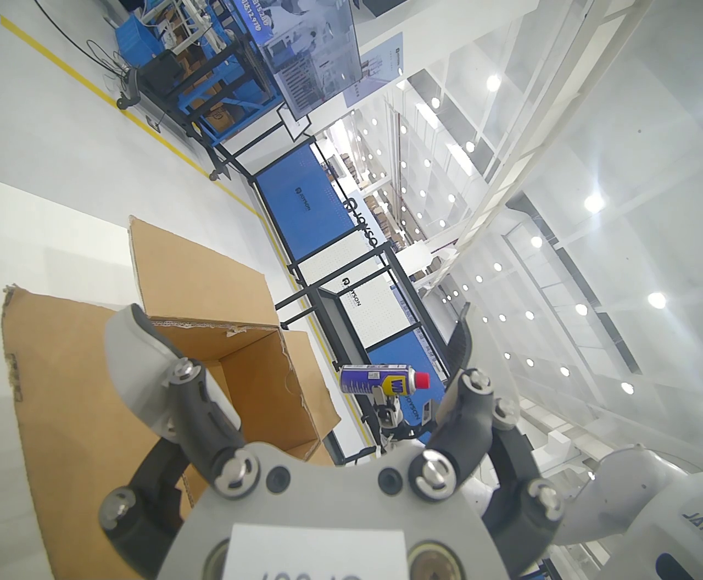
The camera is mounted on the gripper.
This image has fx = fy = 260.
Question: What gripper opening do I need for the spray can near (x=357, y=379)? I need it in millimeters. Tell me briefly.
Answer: Measured across, the spray can near (x=357, y=379) comes to 60 millimeters.

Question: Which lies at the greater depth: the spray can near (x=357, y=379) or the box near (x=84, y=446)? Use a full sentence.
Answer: For the spray can near (x=357, y=379) versus the box near (x=84, y=446), the deeper object is the spray can.

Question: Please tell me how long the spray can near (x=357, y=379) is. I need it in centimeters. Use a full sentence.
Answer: Taking its longest dimension, the spray can near (x=357, y=379) measures about 19.4 centimeters.

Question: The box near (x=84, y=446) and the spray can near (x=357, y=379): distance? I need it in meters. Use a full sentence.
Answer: Taking depth into account, the box near (x=84, y=446) and the spray can near (x=357, y=379) are 0.491 meters apart.

